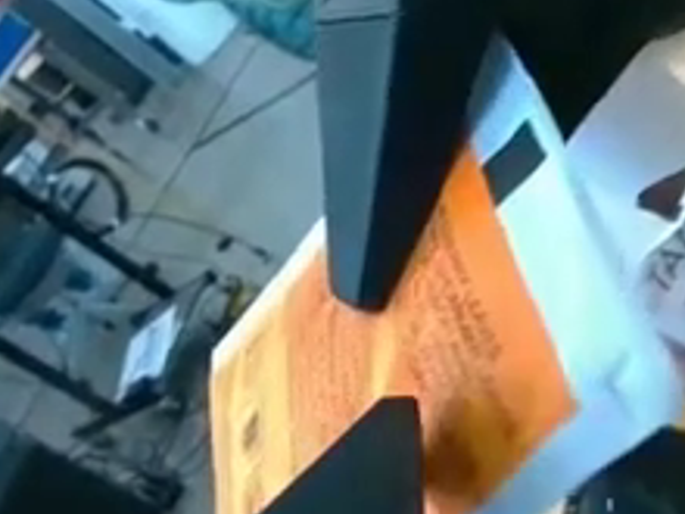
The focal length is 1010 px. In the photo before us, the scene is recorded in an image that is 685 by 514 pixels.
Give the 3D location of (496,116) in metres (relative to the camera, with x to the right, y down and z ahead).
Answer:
(0.017, -0.015, 0.110)

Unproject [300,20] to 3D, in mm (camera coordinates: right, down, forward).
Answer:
(-16, -93, 402)

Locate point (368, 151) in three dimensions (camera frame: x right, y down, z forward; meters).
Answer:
(0.003, -0.012, 0.114)

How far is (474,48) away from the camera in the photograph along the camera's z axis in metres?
0.109

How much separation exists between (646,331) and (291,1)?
0.343m

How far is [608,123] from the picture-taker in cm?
43.2

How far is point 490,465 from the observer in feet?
0.336

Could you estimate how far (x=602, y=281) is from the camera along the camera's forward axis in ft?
0.308

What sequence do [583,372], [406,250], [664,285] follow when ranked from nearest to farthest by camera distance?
[583,372]
[406,250]
[664,285]

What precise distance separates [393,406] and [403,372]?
1.3cm

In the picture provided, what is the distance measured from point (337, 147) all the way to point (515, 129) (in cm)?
2.3

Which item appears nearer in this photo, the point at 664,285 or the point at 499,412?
the point at 499,412

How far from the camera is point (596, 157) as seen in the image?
1.429 feet

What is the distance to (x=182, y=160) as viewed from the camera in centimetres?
441.5

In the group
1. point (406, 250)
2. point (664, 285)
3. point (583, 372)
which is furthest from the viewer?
point (664, 285)

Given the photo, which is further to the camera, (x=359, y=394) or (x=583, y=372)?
(x=359, y=394)

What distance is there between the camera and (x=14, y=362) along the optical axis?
3326mm

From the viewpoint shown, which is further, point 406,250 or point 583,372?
point 406,250

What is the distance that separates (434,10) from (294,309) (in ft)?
0.170

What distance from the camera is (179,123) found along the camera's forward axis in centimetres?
460.9

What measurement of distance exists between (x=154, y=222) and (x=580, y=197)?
158.48 inches

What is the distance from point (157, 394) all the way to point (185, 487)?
43.6 cm

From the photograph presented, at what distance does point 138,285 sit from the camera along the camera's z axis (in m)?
3.538
